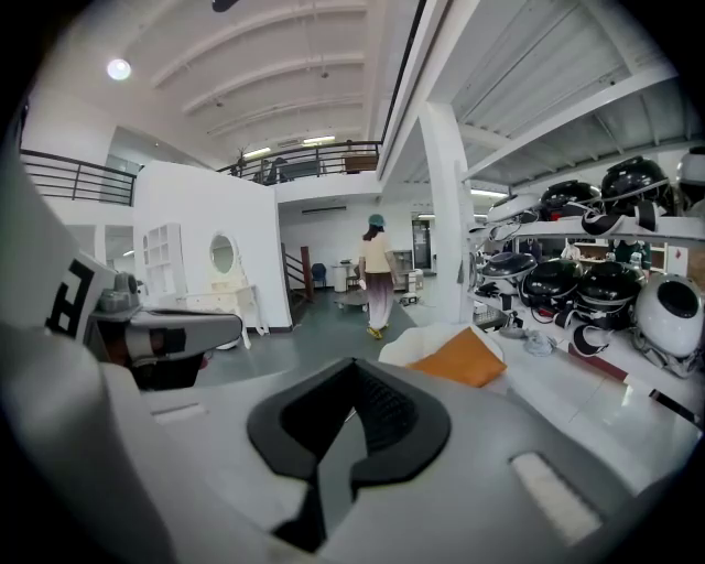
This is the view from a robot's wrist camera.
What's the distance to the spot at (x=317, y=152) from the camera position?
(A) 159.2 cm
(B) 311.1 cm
B
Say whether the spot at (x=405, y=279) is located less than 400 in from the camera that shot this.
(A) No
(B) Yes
B
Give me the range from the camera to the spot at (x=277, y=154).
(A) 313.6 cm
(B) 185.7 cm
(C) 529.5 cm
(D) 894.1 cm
A
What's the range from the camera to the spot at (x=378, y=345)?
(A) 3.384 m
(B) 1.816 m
B
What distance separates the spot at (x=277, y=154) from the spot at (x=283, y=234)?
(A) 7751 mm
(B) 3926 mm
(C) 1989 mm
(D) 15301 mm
C
